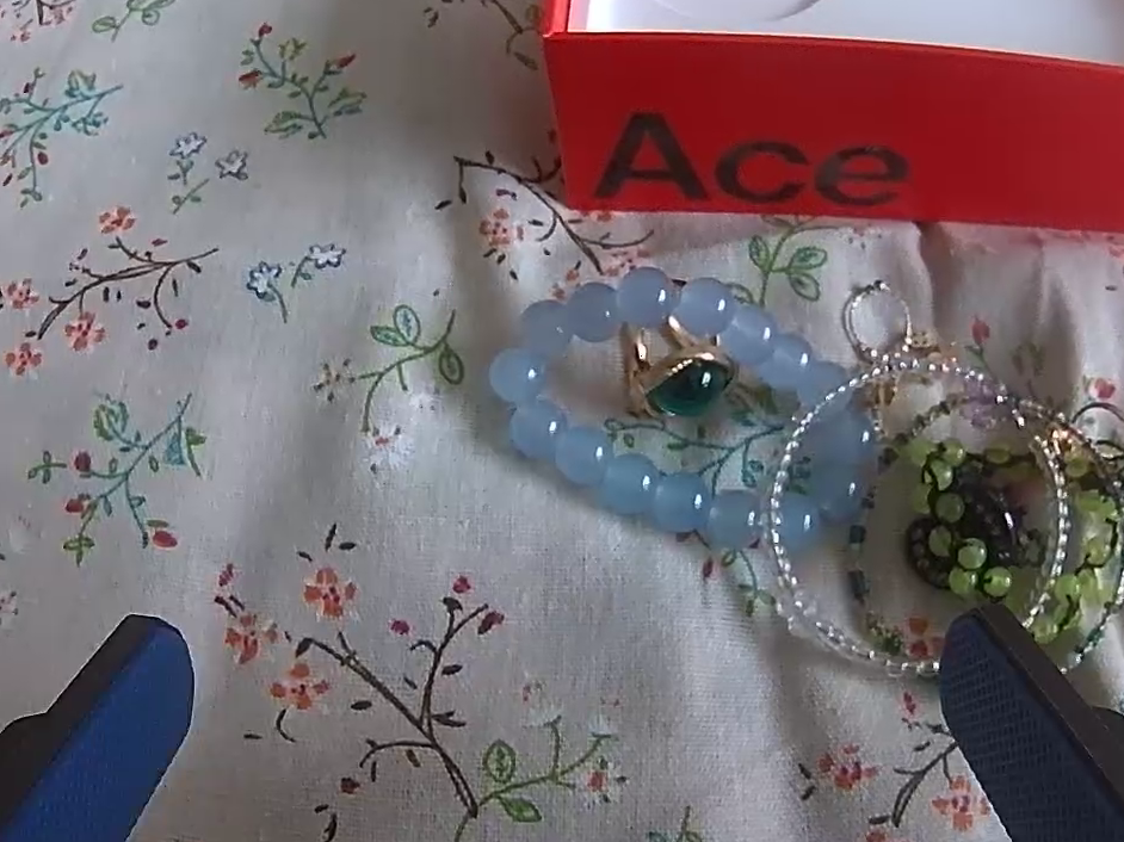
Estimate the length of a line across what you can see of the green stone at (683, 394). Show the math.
Real span ~ 1.6 cm
Endpoints: (664, 414), (718, 362)
Span in the image = sqrt((718 - 664)**2 + (414 - 362)**2) = 75 px
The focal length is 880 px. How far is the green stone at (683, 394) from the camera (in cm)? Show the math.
Depth = focal length * real span / span in the image = 880 * 1.6 / 75 = 18.8 cm
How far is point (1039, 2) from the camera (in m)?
0.19
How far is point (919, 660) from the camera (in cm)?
15.4
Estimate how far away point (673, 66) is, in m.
0.17
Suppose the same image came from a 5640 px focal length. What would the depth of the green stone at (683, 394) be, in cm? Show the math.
Depth = focal length * real span / span in the image = 5640 * 1.6 / 75 = 120.3 cm
